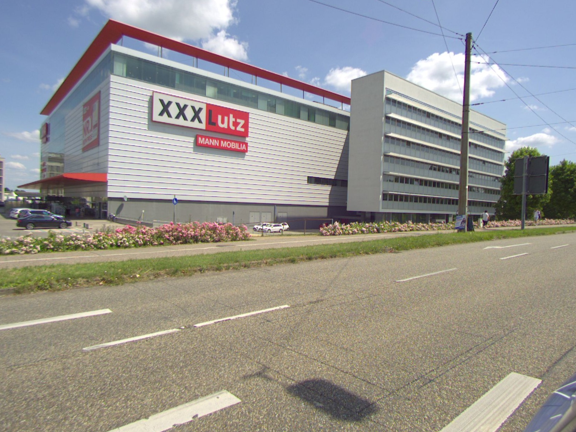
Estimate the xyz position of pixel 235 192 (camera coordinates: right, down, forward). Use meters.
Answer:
(-9.60, -4.08, 66.01)

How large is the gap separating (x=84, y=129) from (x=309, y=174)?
142 ft

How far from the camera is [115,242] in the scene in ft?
40.8

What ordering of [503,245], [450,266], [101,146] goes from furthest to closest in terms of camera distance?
[101,146] > [503,245] > [450,266]

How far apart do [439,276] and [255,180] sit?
61658mm

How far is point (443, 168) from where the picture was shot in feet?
267

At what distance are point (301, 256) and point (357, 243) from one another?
3756mm

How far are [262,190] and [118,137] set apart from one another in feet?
89.6

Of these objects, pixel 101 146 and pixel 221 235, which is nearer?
pixel 221 235

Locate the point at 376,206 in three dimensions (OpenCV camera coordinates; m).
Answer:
(15.99, -1.74, 67.41)

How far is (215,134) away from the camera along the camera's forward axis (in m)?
62.9

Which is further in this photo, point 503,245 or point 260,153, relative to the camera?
point 260,153

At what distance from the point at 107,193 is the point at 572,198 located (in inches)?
2395

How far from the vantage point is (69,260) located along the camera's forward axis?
29.5 feet

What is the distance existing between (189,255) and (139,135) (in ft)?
165

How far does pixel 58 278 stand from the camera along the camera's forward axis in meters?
6.82

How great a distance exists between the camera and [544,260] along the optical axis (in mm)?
11598

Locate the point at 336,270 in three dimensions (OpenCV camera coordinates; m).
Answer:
(1.20, 1.30, 9.21)

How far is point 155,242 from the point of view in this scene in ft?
43.2

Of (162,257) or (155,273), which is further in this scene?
(162,257)

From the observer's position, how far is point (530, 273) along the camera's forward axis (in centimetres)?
894

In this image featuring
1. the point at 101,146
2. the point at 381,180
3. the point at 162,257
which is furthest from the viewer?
the point at 381,180

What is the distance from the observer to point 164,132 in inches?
2236
